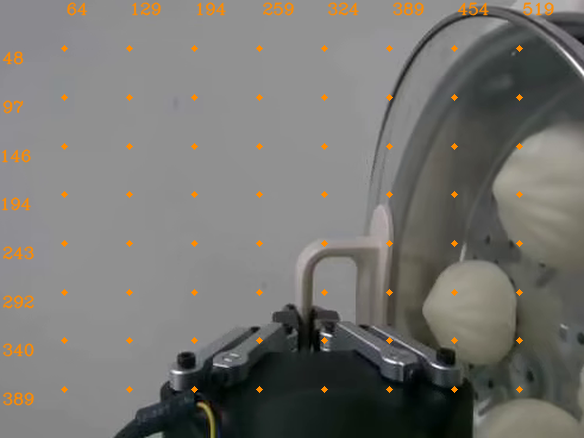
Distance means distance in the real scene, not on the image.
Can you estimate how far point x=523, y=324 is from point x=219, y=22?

approximately 47.1 cm

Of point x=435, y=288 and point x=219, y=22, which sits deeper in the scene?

point x=219, y=22

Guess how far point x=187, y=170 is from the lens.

approximately 49.9 cm

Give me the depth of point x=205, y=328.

approximately 50.0 cm

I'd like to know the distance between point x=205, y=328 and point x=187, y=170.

approximately 20.4 cm

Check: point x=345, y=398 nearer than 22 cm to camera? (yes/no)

yes

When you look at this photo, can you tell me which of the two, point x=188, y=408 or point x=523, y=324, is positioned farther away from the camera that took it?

point x=523, y=324

